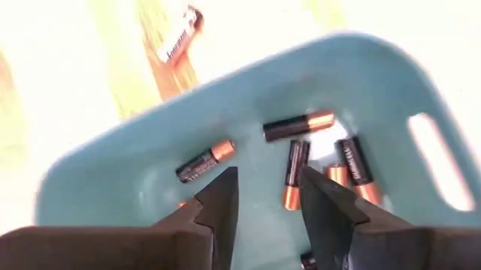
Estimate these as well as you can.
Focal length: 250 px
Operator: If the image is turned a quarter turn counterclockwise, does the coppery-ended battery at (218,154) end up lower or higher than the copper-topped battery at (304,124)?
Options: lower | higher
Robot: lower
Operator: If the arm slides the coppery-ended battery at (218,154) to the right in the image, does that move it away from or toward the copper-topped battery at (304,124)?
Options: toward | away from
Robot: toward
